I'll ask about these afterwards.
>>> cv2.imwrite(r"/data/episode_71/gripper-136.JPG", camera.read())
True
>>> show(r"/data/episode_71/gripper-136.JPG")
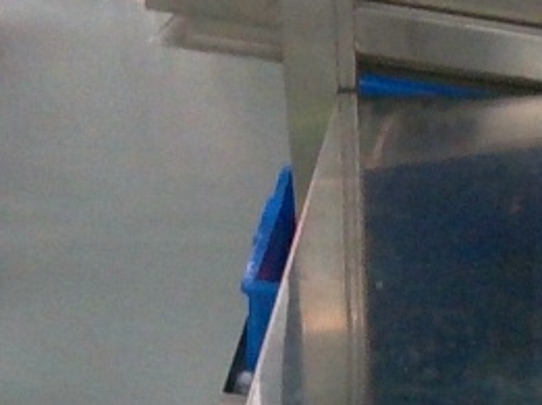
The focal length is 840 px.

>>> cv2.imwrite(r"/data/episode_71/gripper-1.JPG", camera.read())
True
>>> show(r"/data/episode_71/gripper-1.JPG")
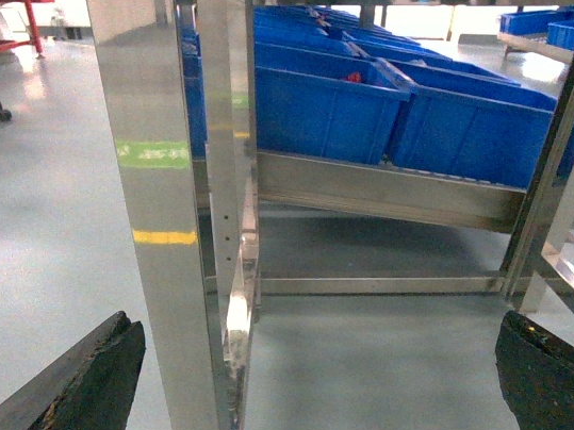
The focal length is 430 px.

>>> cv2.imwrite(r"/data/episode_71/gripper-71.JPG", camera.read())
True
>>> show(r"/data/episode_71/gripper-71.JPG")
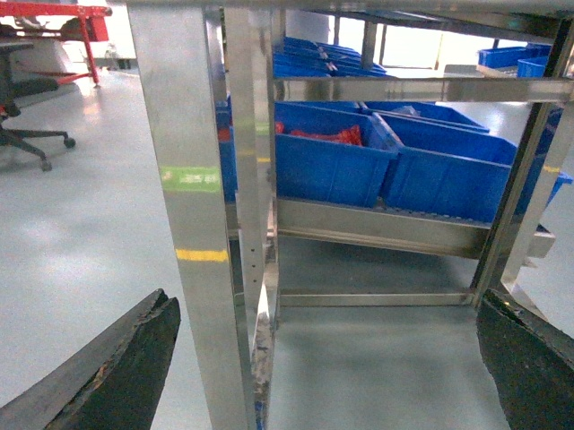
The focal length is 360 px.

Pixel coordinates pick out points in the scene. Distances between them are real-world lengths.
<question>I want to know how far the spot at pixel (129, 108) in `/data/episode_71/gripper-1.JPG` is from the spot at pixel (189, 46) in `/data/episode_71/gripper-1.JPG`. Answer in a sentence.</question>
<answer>The estimated distance from the spot at pixel (189, 46) in `/data/episode_71/gripper-1.JPG` to the spot at pixel (129, 108) in `/data/episode_71/gripper-1.JPG` is 4 cm.</answer>
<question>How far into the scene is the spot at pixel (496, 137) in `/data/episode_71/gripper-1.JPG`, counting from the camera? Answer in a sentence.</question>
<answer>The spot at pixel (496, 137) in `/data/episode_71/gripper-1.JPG` is at a depth of 90 cm.</answer>
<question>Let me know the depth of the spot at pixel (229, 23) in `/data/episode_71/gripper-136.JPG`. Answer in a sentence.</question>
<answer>The distance between the lens and the spot at pixel (229, 23) in `/data/episode_71/gripper-136.JPG` is 82 cm.</answer>
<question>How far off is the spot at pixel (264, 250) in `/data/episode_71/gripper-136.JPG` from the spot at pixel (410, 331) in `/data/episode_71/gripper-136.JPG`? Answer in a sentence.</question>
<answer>The segment joining the spot at pixel (410, 331) in `/data/episode_71/gripper-136.JPG` and the spot at pixel (264, 250) in `/data/episode_71/gripper-136.JPG` has a length of 66 cm.</answer>
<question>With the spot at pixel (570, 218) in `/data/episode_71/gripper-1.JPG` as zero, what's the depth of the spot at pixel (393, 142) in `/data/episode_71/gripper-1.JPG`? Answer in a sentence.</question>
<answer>Along the optical axis, the spot at pixel (393, 142) in `/data/episode_71/gripper-1.JPG` is offset behind the spot at pixel (570, 218) in `/data/episode_71/gripper-1.JPG` by 13 cm.</answer>
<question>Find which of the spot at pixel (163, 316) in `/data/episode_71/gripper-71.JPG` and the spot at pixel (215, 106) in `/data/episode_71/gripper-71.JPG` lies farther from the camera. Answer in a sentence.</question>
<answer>Checking the spot at pixel (163, 316) in `/data/episode_71/gripper-71.JPG` against the spot at pixel (215, 106) in `/data/episode_71/gripper-71.JPG`, the farther from the camera turns out to be the spot at pixel (215, 106) in `/data/episode_71/gripper-71.JPG`.</answer>
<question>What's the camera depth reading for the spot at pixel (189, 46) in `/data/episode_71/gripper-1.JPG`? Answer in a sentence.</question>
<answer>By my estimate, the spot at pixel (189, 46) in `/data/episode_71/gripper-1.JPG` is 19 cm from the camera.</answer>
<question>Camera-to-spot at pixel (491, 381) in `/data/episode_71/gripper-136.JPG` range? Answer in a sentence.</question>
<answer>Seen from the camera, the spot at pixel (491, 381) in `/data/episode_71/gripper-136.JPG` lies at a depth of 38 cm.</answer>
